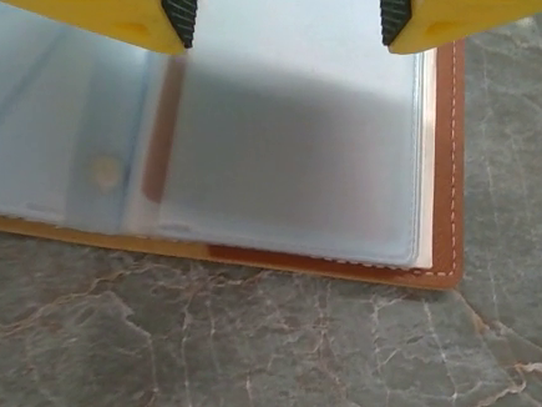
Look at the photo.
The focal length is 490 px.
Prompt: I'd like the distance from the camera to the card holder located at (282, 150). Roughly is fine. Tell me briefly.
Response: Depth: 4 inches.

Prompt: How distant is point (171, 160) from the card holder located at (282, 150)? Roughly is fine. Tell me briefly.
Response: Best guess: 1 inch.

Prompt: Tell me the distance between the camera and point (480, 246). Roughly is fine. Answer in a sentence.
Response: The camera is 5 inches from point (480, 246).

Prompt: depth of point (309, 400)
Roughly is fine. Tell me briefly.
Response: Maybe 4 inches.

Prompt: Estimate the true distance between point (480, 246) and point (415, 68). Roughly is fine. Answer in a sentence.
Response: My estimate is 2 inches.

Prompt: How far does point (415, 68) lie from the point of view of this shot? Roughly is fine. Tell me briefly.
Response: Roughly 5 inches.

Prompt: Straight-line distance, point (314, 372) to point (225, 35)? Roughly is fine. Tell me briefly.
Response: approx 3 inches

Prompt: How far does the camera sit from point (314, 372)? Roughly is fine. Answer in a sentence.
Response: The camera is 4 inches from point (314, 372).

